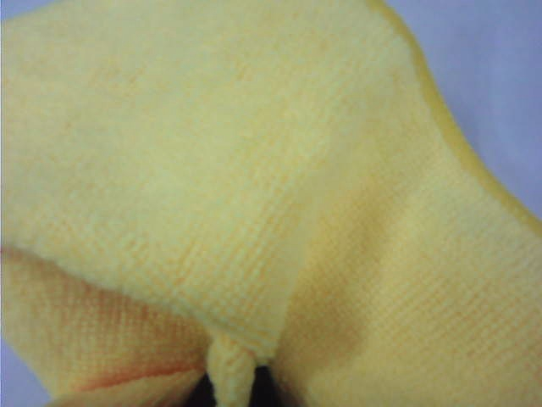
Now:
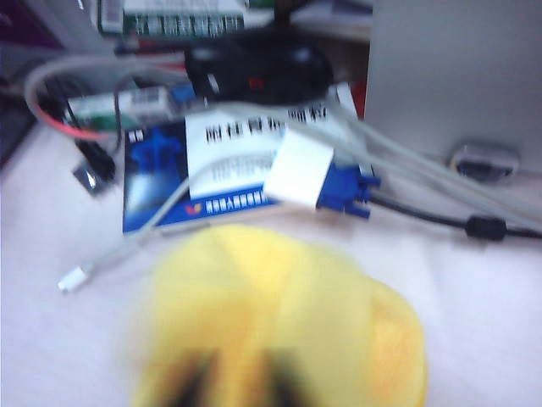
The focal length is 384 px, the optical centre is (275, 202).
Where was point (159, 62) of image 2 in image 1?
out of view
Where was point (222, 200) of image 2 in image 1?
out of view
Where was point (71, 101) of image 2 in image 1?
out of view
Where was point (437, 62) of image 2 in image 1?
out of view
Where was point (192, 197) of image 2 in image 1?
out of view
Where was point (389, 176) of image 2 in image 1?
out of view
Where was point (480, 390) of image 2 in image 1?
out of view
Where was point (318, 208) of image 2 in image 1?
out of view
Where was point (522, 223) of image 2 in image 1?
out of view
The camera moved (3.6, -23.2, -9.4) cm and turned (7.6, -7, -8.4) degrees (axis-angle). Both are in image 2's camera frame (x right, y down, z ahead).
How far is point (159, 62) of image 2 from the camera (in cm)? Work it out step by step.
In image 1: out of view, so can't triangulate
Depth by eye: about 33.2 cm
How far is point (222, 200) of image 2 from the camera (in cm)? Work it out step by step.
In image 1: out of view, so can't triangulate
Depth by eye: about 29.0 cm
